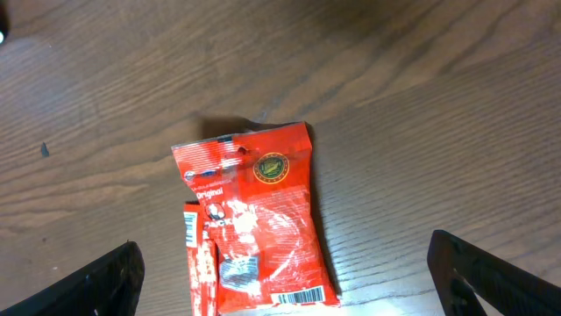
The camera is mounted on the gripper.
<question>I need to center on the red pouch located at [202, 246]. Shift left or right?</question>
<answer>left</answer>
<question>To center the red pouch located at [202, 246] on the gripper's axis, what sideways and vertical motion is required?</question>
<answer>7.3 cm left; 11.8 cm down</answer>
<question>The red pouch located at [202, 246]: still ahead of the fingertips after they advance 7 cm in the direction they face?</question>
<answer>yes</answer>
